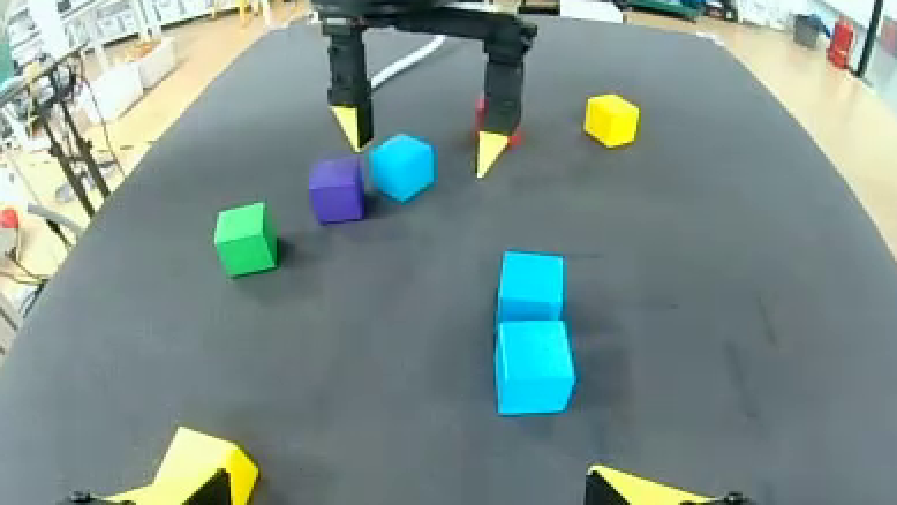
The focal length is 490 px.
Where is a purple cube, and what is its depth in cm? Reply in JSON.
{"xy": [335, 183], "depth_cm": 28.8}
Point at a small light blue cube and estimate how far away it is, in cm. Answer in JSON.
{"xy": [402, 164], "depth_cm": 29.9}
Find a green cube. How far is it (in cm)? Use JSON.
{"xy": [243, 229], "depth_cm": 26.5}
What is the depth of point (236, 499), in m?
0.179
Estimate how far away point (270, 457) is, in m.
0.204
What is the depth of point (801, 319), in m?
0.231
